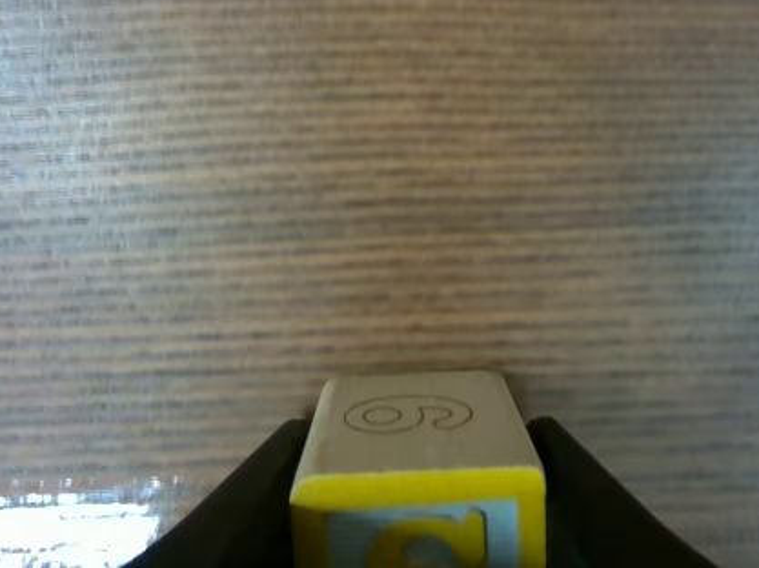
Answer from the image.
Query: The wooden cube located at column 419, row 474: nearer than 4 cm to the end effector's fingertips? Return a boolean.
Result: True
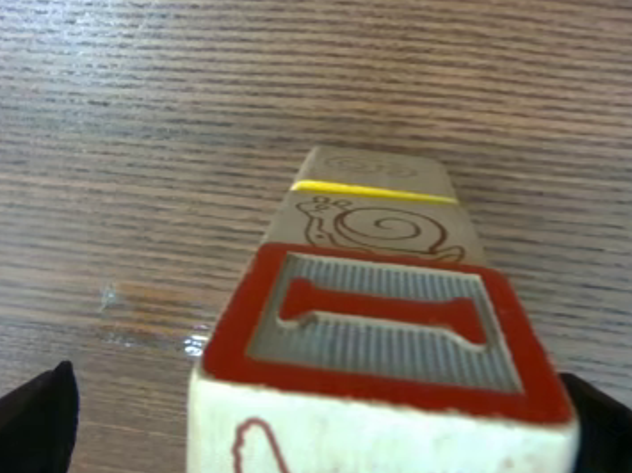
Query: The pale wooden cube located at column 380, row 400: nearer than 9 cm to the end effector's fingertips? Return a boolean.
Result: True
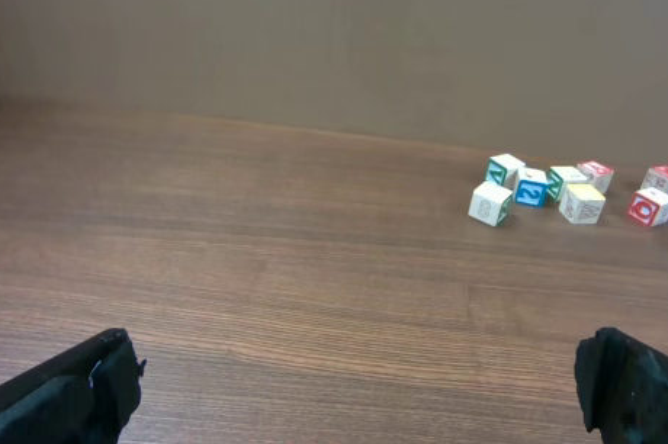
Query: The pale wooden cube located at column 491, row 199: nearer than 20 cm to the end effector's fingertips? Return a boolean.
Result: False
